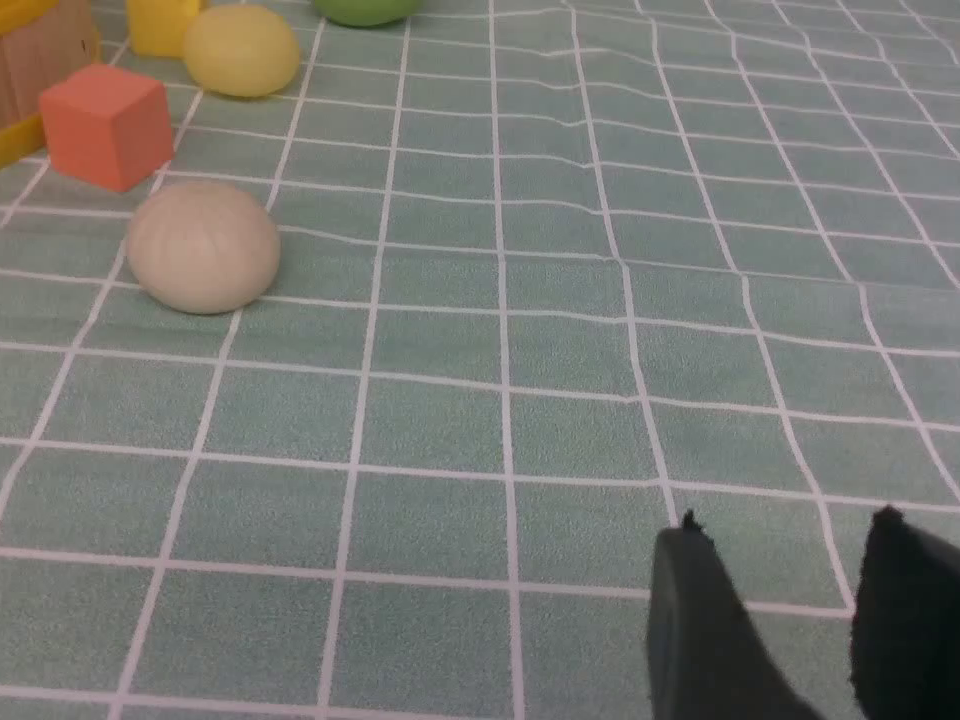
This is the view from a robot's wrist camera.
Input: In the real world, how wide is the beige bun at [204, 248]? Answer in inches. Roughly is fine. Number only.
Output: 2
